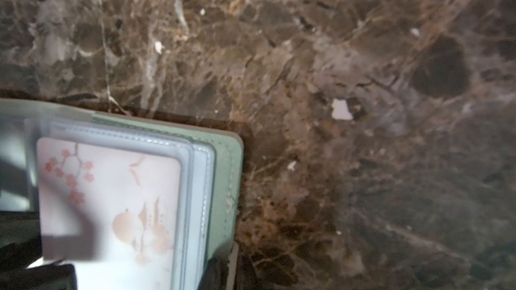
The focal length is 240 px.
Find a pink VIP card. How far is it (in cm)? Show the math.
Position in the image: (109, 192)
Opposite edges: (42, 236), (172, 247)
Size in the image = √((172 - 42)² + (247 - 236)²) = 130 px
Actual size ≈ 5.4 cm
Distance = focal length × actual size / size in the image = 240 × 5.4 / 130 = 10.0 cm
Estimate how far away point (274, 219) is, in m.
0.092
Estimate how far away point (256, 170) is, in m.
0.090
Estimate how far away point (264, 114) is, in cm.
8.5
